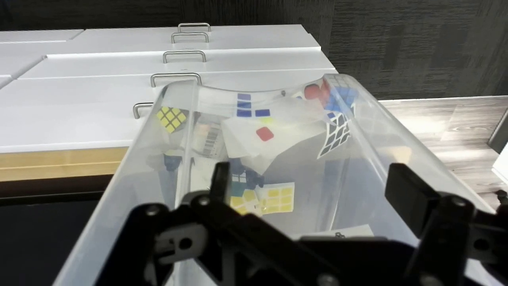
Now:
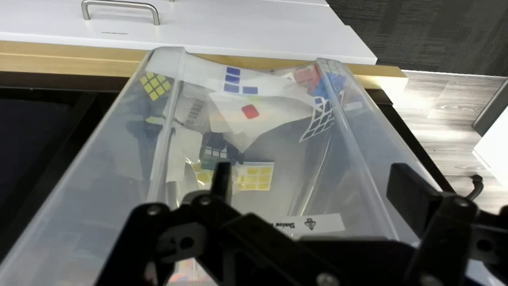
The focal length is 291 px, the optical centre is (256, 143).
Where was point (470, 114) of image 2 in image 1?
[483, 133]
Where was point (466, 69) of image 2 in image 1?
[472, 92]
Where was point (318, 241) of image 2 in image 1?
on the gripper
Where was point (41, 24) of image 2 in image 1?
[103, 129]
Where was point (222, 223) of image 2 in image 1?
on the gripper
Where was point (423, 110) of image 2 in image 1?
[435, 133]
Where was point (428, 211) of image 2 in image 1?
on the gripper
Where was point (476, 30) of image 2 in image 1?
[476, 57]
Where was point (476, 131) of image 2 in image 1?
[492, 148]
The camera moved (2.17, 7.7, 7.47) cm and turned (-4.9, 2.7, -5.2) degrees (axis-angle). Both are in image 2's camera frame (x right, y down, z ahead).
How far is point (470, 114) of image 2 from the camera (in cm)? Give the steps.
In image 1: (483, 133)
Lens distortion: small
With the camera's turn undone = (483, 133) rotated by (4.9, -2.7, 5.2) degrees = (464, 128)
Disparity in y = 128 - 114 = 14 px
Pixels from centre = 128 - 143 = -15 px
Depth = (focal length · move down - pixels from centre · move ahead) / disparity = (291 · 7.7 - (-15) · 7.47) / 14 = (2240.7 - (-112.05)) / 14 = 2352.75 / 14 = 168.1 cm
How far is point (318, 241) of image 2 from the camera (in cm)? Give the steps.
In image 1: it moves with the camera, so can't triangulate
Depth ≈ 9.7 cm
